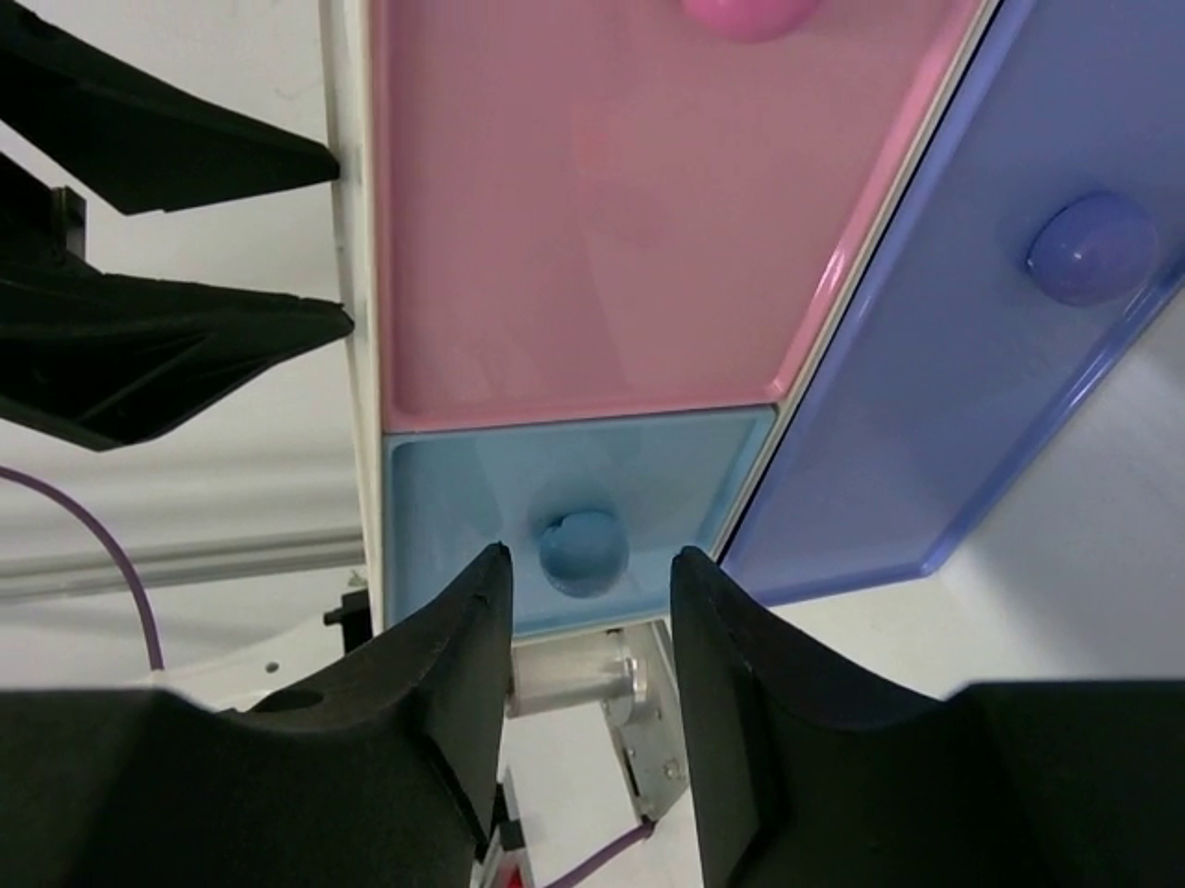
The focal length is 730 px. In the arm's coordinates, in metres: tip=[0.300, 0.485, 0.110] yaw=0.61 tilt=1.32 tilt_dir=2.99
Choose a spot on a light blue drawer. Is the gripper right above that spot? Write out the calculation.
Light blue drawer: pixel (595, 504)
Where the gripper would land: (632, 554)
Error right in the image ≈ 0.006 m (measured in the arm's xy plane; from this camera angle, the point appears left of the landing spot)
Error up in the image ≈ 0.012 m
Image right, in the arm's axes = (cos(yaw), sin(yaw)) = (cos(0.61), sin(0.61)) = (0.820, 0.573)
Image up, in the arm's axes = (-sin(yaw), cos(yaw)) = (-0.573, 0.820)
Move = error right * image right + error up * image up = 0.006 * (0.820, 0.573) + 0.012 * (-0.573, 0.820) = (-0.002, 0.013) m
Target = tip + move = (0.300, 0.485) + (-0.002, 0.013) = (0.298, 0.498) m
Length of the move = sqrt((-0.002)^2 + 0.013^2) = 0.013 m
Lined up (within 0.02 m)? 0.013 < 0.02, so yes
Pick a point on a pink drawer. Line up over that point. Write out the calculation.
Pink drawer: pixel (632, 198)
Where the gripper would land: (632, 554)
Error right in the image ≈ 0.043 m
Error up in the image ≈ 0.061 m
Image right, in the arm's axes = (cos(yaw), sin(yaw)) = (cos(0.61), sin(0.61)) = (0.820, 0.573)
Image up, in the arm's axes = (-sin(yaw), cos(yaw)) = (-0.573, 0.820)
Move = error right * image right + error up * image up = 0.043 * (0.820, 0.573) + 0.061 * (-0.573, 0.820) = (0.000, 0.075) m
Target = tip + move = (0.300, 0.485) + (0.000, 0.075) = (0.300, 0.560) m
Length of the move = sqrt(0.000^2 + 0.075^2) = 0.075 m
Lined up already (within 0.02 m)? 0.075 >= 0.02, so no
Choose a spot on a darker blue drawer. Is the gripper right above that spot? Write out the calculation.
Darker blue drawer: pixel (1026, 258)
Where the gripper would land: (632, 554)
Error right in the image ≈ 0.039 m
Error up in the image ≈ 0.058 m
Image right, in the arm's axes = (cos(yaw), sin(yaw)) = (cos(0.61), sin(0.61)) = (0.820, 0.573)
Image up, in the arm's axes = (-sin(yaw), cos(yaw)) = (-0.573, 0.820)
Move = error right * image right + error up * image up = 0.039 * (0.820, 0.573) + 0.058 * (-0.573, 0.820) = (-0.001, 0.070) m
Target = tip + move = (0.300, 0.485) + (-0.001, 0.070) = (0.299, 0.555) m
Length of the move = sqrt((-0.001)^2 + 0.070^2) = 0.070 m
Lined up (within 0.02 m)? 0.070 >= 0.02, so no
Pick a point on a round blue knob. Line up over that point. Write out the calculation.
Round blue knob: pixel (1097, 250)
Where the gripper would land: (632, 554)
Error right in the image ≈ 0.047 m
Error up in the image ≈ 0.059 m
Image right, in the arm's axes = (cos(yaw), sin(yaw)) = (cos(0.61), sin(0.61)) = (0.820, 0.573)
Image up, in the arm's axes = (-sin(yaw), cos(yaw)) = (-0.573, 0.820)
Move = error right * image right + error up * image up = 0.047 * (0.820, 0.573) + 0.059 * (-0.573, 0.820) = (0.005, 0.075) m
Target = tip + move = (0.300, 0.485) + (0.005, 0.075) = (0.305, 0.560) m
Length of the move = sqrt(0.005^2 + 0.075^2) = 0.075 m
Lined up already (within 0.02 m)? 0.075 >= 0.02, so no
